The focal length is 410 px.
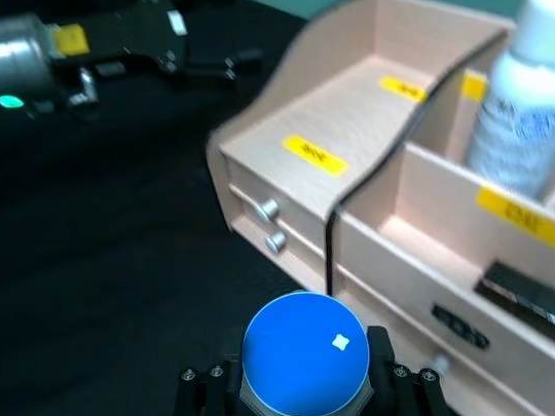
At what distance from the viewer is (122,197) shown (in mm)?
384

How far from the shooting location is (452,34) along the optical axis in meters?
0.29

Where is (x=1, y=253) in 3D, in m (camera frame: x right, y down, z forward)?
(-0.238, 0.039, 0.352)

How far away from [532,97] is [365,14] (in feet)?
0.62

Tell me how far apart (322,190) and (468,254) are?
3.78 inches

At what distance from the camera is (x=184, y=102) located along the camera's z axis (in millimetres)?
493

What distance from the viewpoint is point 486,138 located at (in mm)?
199

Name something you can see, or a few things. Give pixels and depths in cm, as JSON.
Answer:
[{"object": "round blue lid", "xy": [305, 353], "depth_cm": 15.3}]

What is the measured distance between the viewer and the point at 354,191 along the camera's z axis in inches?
8.79

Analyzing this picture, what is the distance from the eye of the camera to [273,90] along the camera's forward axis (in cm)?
29.6

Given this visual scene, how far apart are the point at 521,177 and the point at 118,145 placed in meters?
0.39

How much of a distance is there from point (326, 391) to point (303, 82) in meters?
0.23

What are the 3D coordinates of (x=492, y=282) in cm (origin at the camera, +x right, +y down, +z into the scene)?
(11.5, 4.0, 21.1)

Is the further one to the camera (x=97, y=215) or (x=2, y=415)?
(x=97, y=215)

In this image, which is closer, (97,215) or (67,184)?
(97,215)

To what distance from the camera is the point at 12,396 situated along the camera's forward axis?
26.6 centimetres

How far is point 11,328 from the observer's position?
30.1 cm

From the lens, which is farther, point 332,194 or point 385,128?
point 385,128
